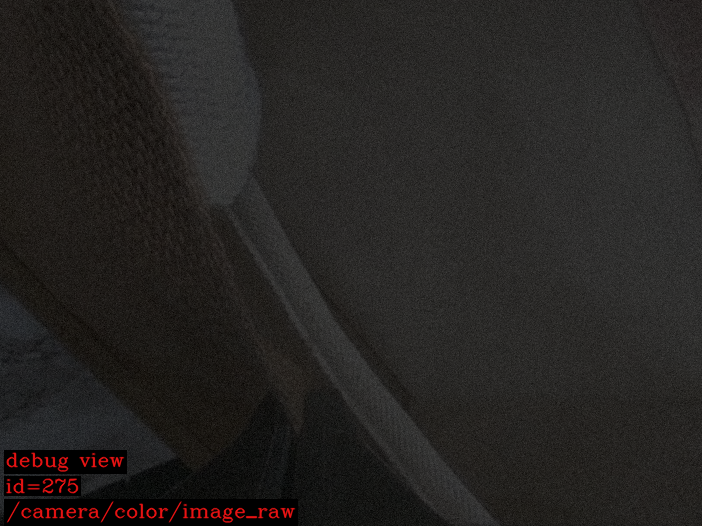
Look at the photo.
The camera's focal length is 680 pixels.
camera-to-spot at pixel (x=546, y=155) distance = 10.9 inches
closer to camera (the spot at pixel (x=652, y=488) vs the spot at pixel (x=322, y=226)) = The spot at pixel (x=652, y=488)
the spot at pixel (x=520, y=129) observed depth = 11.0 inches
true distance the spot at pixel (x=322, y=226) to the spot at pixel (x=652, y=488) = 7.8 inches
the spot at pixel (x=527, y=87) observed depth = 10.7 inches
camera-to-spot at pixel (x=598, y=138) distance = 10.3 inches
